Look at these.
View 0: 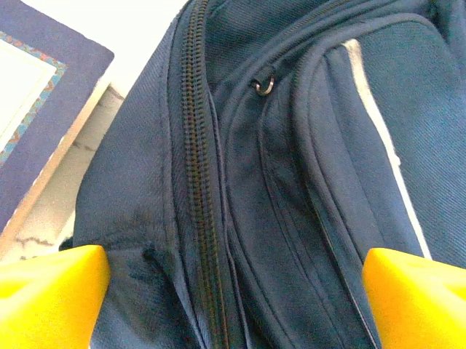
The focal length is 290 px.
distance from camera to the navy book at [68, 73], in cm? As far as I can tell, the navy book at [68, 73] is 9.6cm from the camera.
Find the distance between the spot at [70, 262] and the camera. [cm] Seen from the camera, the spot at [70, 262] lies at a depth of 7.8cm.
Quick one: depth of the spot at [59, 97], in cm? The depth of the spot at [59, 97] is 9.4cm.
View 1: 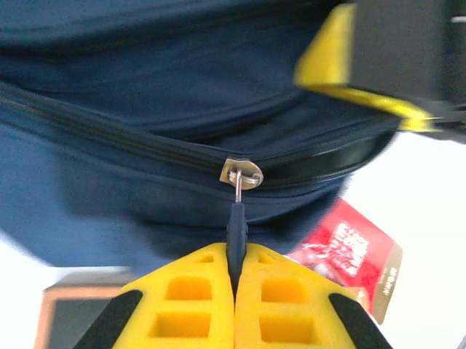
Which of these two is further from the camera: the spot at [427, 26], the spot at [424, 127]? Of the spot at [427, 26] and the spot at [424, 127], the one farther from the camera is the spot at [424, 127].
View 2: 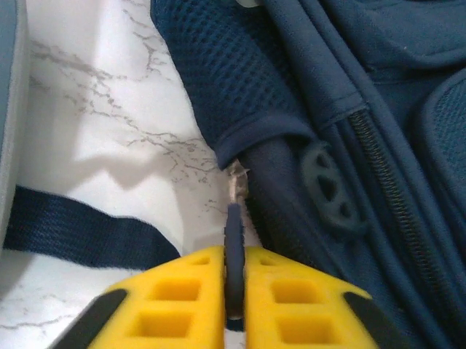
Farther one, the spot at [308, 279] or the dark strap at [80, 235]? Of the spot at [308, 279] and the dark strap at [80, 235], the one farther from the camera is the dark strap at [80, 235].
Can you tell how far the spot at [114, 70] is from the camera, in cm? The distance between the lens and the spot at [114, 70] is 14.0cm.
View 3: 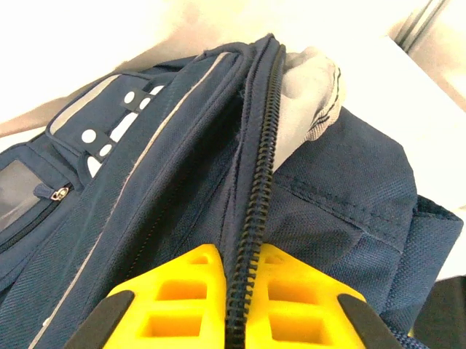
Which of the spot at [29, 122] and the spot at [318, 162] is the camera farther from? Of the spot at [29, 122] and the spot at [318, 162], the one with the larger depth is the spot at [29, 122].
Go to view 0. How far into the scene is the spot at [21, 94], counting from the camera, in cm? From where the picture was taken, the spot at [21, 94] is about 9.0cm away.
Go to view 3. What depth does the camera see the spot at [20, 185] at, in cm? The spot at [20, 185] appears at a camera distance of 35.8cm.
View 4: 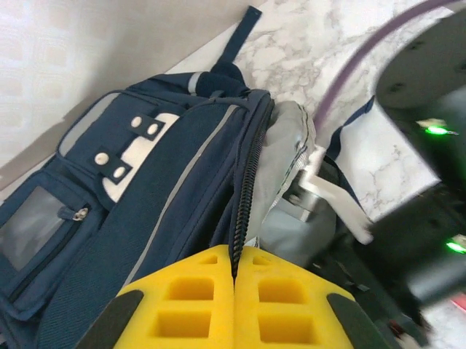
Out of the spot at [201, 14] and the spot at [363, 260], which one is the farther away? Given the spot at [201, 14] and the spot at [363, 260], the farther one from the lens is the spot at [201, 14].
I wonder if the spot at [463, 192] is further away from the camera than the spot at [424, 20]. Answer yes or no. no
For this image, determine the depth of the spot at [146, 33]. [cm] The distance from the camera to the spot at [146, 33] is 40.8cm.
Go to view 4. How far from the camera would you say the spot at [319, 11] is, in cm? The distance from the camera to the spot at [319, 11] is 49.8cm.
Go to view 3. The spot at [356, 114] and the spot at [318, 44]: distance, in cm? Straight-line distance, the spot at [356, 114] to the spot at [318, 44]: 14.8cm.
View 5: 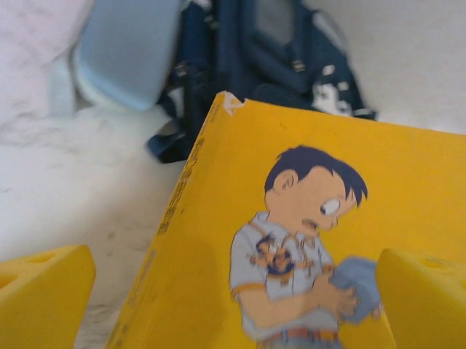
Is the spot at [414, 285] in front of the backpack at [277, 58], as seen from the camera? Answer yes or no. yes
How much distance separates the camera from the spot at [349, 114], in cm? Looking through the camera, the spot at [349, 114] is about 48.6cm away.
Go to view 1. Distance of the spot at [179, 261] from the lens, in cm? The spot at [179, 261] has a depth from the camera of 7.8cm.
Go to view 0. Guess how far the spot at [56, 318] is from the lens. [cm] As far as I can tell, the spot at [56, 318] is 7.1cm from the camera.
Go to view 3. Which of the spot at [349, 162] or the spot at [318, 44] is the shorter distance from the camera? Depth-wise, of the spot at [349, 162] and the spot at [318, 44], the nearer is the spot at [349, 162].
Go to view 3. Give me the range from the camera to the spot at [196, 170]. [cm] The spot at [196, 170] is at a depth of 11.7cm.
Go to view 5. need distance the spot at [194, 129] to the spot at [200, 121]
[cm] The estimated distance from the spot at [200, 121] to the spot at [194, 129] is 1.2cm.
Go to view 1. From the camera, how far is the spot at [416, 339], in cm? The spot at [416, 339] lies at roughly 25.5cm from the camera.
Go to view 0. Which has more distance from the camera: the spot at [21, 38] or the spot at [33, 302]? In terms of distance to the camera, between the spot at [33, 302] and the spot at [21, 38] the larger belongs to the spot at [21, 38].
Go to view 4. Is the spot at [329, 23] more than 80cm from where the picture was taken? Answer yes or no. no
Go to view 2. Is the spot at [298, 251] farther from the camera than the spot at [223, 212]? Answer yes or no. no
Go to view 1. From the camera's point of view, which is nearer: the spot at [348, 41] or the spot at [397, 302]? In the comparison between the spot at [348, 41] and the spot at [397, 302], the closer to the camera is the spot at [348, 41].
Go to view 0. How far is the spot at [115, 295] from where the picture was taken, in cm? Along the camera's viewing axis, the spot at [115, 295] is 9.4cm out.
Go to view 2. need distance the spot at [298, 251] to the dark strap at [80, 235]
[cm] The distance from the spot at [298, 251] to the dark strap at [80, 235] is 8.9cm.
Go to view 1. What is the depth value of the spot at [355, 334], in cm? The camera is separated from the spot at [355, 334] by 5.1cm.
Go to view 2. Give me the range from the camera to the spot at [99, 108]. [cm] Seen from the camera, the spot at [99, 108] lies at a depth of 13.3cm.
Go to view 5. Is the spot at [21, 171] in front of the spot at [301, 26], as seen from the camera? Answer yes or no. yes
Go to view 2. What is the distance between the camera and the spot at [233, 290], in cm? The z-distance from the camera to the spot at [233, 290] is 7.2cm.
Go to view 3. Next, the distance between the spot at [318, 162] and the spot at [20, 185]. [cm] The Euclidean distance from the spot at [318, 162] to the spot at [20, 185] measures 38.9cm.
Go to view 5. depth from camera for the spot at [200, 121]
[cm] From where the picture was taken, the spot at [200, 121] is about 28.9cm away.
